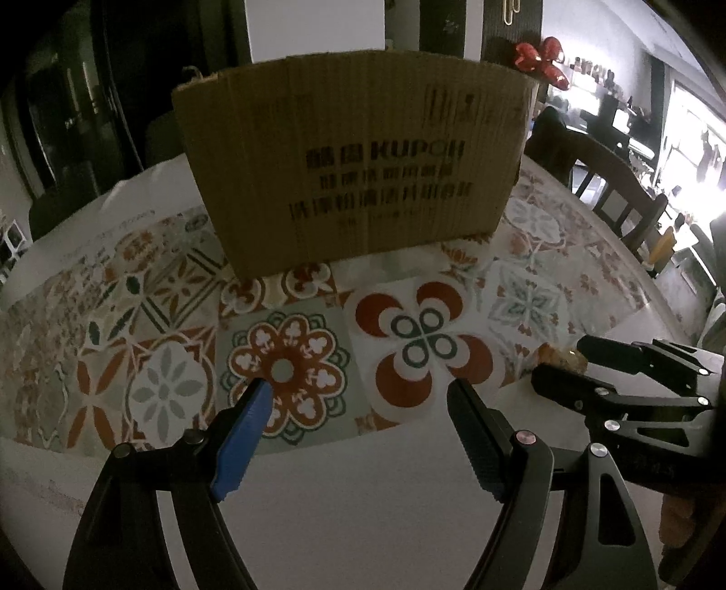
<question>How much more distant from the viewpoint is the surface at column 388, row 218 than the snack packet at column 560, row 356?
A. 0.050 m
B. 0.138 m
C. 0.083 m
D. 0.229 m</question>
<answer>A</answer>
<question>Tell me which of the surface at column 387, row 91 and the surface at column 487, row 382 is more distant from the lens.
A. the surface at column 487, row 382
B. the surface at column 387, row 91</question>
<answer>A</answer>
<question>Of the surface at column 377, row 80 and the surface at column 499, row 243, which sits deeper in the scene?
A. the surface at column 377, row 80
B. the surface at column 499, row 243</question>
<answer>B</answer>
<question>What distance separates the surface at column 347, row 228 from the snack packet at column 560, row 356?
A. 0.098 m
B. 0.034 m
C. 0.058 m
D. 0.166 m</question>
<answer>D</answer>
<question>Let me check the distance from the surface at column 499, row 243 to the surface at column 377, row 80.
A. 0.177 m
B. 0.042 m
C. 0.020 m
D. 0.086 m</question>
<answer>A</answer>
<question>Roughly how far is the surface at column 126, row 244 from the surface at column 387, row 91 in the actual scene?
A. 0.089 m
B. 0.348 m
C. 0.221 m
D. 0.140 m</question>
<answer>B</answer>
<question>For this image, determine the depth of the surface at column 347, row 228.
A. 0.343 m
B. 0.189 m
C. 0.625 m</question>
<answer>B</answer>
